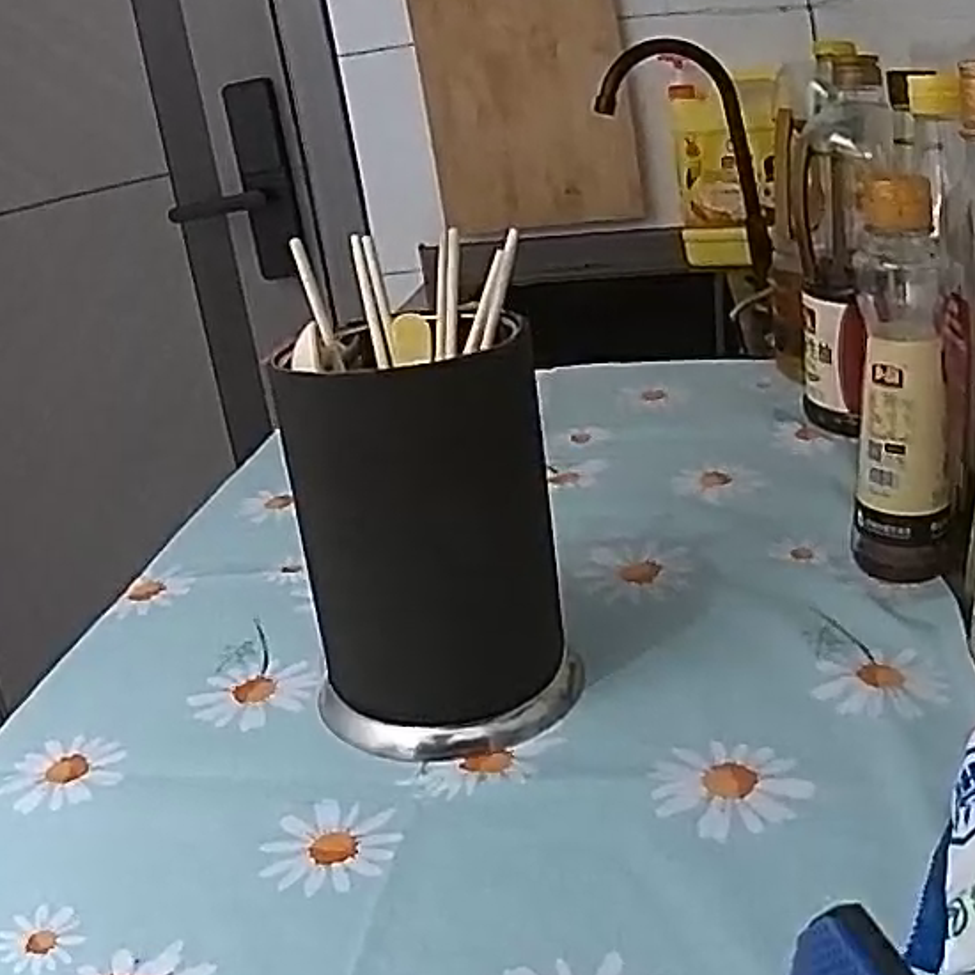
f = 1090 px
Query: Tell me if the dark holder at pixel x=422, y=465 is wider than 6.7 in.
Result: no
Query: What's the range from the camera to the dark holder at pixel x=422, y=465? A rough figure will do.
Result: approximately 40 cm
